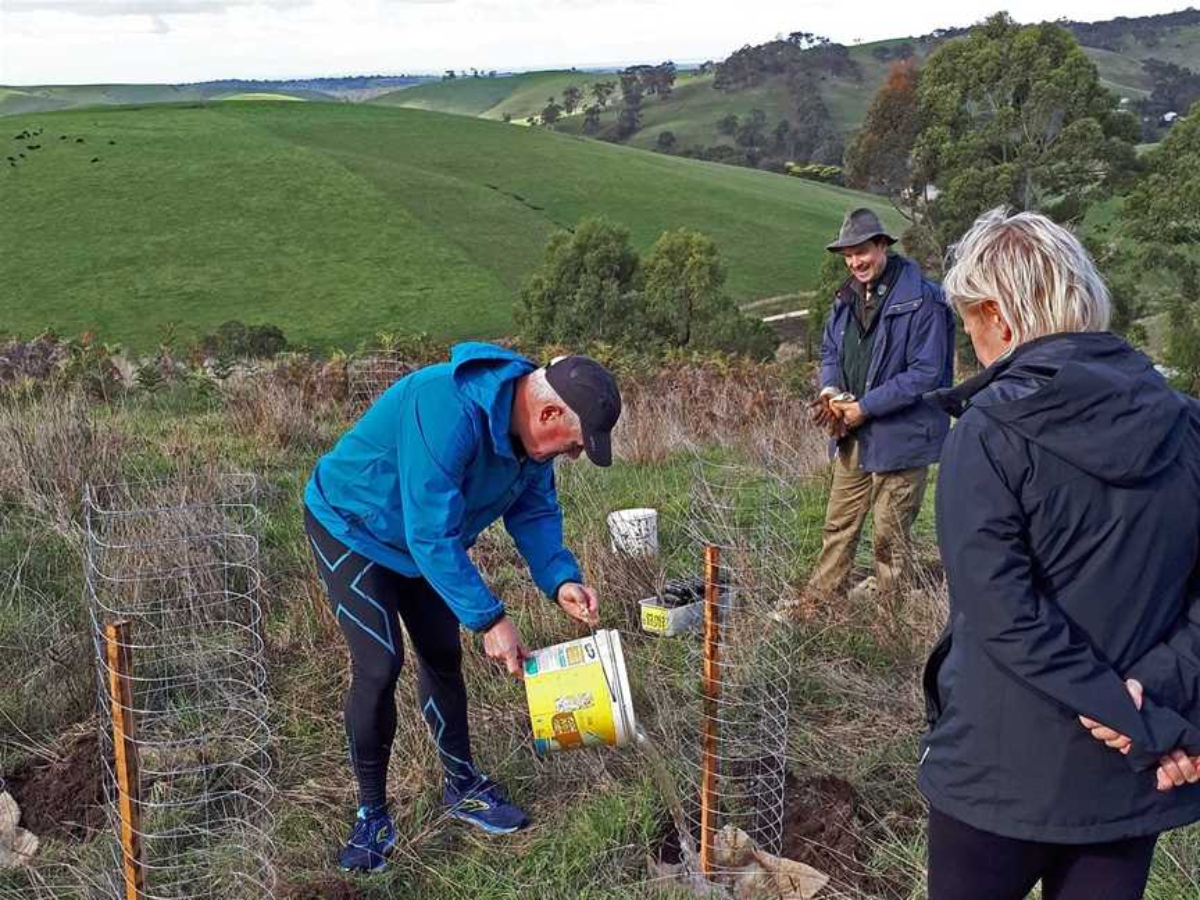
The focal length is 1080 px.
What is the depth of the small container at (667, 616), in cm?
412.9
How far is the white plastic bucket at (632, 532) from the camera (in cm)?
494.9
